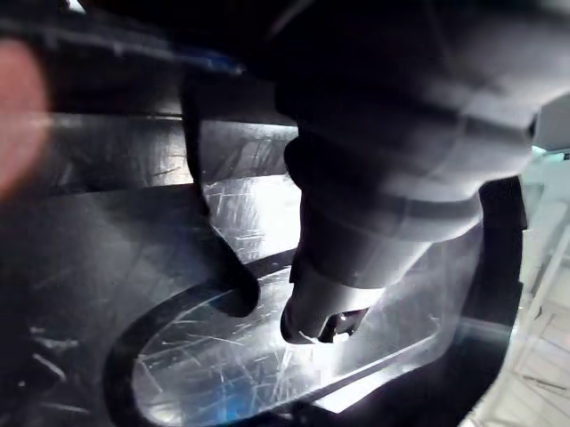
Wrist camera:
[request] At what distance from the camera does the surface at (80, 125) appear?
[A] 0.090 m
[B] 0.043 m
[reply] [A] 0.090 m
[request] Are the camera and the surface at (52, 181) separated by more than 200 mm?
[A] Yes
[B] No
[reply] [B] No
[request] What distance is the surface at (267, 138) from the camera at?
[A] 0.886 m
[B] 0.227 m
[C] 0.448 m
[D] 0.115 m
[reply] [D] 0.115 m
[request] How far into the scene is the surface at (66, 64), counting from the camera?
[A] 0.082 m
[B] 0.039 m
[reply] [A] 0.082 m
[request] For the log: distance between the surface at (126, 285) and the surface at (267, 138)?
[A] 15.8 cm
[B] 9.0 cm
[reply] [B] 9.0 cm
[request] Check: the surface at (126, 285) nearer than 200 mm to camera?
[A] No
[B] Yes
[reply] [B] Yes
